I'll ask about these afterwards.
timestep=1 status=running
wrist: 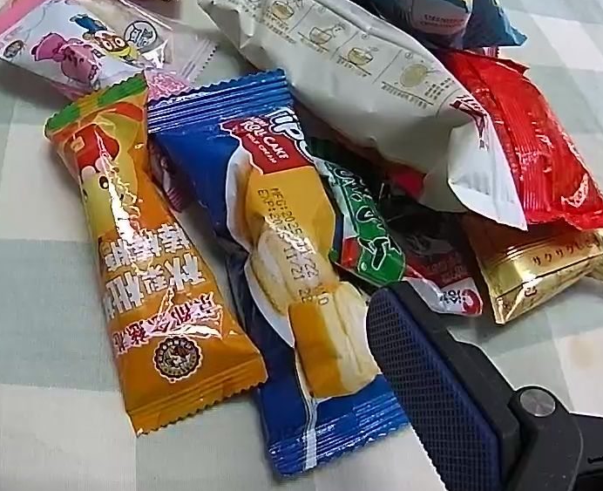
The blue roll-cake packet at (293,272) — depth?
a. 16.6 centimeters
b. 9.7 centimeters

a

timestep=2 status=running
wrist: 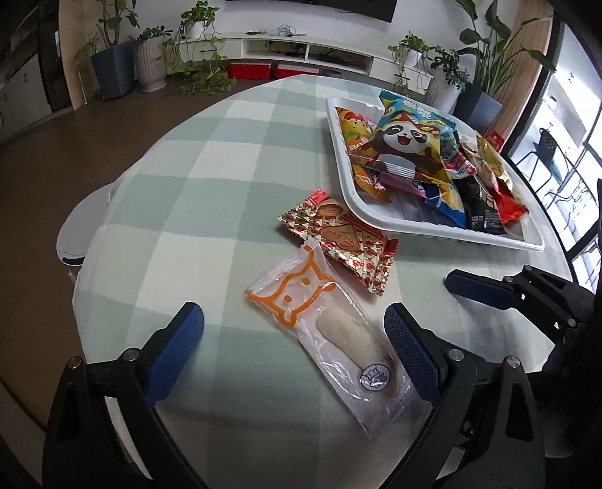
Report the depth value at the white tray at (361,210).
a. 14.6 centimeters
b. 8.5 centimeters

a

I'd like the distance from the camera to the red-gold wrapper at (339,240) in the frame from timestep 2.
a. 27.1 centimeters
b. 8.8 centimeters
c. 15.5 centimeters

c

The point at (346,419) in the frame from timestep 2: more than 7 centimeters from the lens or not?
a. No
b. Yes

b

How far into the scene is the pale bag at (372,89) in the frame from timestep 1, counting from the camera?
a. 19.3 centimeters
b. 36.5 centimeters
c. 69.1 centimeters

a

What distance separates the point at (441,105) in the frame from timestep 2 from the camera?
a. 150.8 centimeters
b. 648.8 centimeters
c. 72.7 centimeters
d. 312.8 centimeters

a

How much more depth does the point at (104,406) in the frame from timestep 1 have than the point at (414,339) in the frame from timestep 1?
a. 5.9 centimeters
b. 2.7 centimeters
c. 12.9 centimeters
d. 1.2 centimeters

a

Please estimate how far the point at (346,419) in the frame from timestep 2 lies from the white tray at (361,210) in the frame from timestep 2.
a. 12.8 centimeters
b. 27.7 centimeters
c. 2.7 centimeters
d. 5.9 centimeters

a

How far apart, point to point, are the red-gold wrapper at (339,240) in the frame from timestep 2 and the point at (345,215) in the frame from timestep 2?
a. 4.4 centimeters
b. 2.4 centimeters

b

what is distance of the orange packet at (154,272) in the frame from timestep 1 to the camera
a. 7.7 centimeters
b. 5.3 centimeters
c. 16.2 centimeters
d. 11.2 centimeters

c

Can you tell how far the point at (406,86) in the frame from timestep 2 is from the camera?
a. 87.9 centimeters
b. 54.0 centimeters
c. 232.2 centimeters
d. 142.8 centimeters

d

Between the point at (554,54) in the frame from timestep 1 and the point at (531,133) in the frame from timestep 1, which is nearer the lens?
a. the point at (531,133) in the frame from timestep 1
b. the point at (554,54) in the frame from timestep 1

a

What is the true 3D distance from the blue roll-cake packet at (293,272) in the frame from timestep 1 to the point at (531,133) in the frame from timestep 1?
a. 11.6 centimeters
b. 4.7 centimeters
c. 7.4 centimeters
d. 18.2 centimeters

a

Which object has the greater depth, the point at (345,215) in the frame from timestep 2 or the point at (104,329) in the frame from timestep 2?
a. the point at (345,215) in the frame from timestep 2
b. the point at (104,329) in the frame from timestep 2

a

